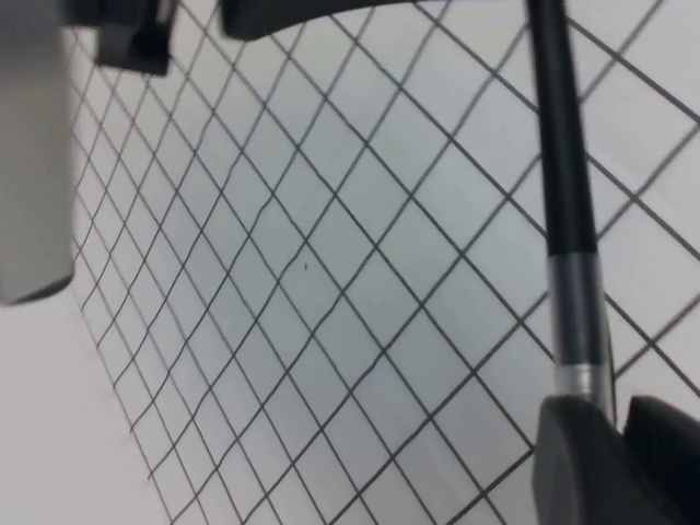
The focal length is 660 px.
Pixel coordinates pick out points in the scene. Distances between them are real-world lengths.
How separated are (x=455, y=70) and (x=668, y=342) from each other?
0.654 feet

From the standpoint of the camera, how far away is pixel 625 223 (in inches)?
12.99

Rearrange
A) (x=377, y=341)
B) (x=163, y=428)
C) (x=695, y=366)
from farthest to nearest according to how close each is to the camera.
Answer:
1. (x=163, y=428)
2. (x=377, y=341)
3. (x=695, y=366)

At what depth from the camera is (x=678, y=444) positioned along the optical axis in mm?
93

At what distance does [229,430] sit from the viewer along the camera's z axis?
0.556 m

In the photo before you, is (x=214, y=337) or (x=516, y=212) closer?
(x=516, y=212)

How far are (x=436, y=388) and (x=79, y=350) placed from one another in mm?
471

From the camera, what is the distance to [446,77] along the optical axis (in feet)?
1.338

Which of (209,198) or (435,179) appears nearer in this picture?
(435,179)

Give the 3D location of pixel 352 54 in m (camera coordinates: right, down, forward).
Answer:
(0.005, -0.154, 0.469)

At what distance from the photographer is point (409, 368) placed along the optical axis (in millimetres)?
422

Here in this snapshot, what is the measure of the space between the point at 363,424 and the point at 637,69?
270mm

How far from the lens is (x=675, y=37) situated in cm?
31.8

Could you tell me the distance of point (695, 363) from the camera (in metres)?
0.304

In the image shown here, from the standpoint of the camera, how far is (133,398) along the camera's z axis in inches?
26.61

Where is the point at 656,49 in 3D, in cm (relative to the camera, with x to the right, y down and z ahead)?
(15.1, -10.8, 32.4)

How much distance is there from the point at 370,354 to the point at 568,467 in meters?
0.358

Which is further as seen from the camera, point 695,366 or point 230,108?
point 230,108

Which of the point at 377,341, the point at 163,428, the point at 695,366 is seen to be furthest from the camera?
the point at 163,428

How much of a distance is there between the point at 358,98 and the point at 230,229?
0.173 meters

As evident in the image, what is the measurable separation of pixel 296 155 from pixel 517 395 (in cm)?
25.1

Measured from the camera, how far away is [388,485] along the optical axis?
0.428m

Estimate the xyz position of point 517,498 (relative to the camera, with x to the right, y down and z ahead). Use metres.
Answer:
(0.094, 0.124, 0.362)
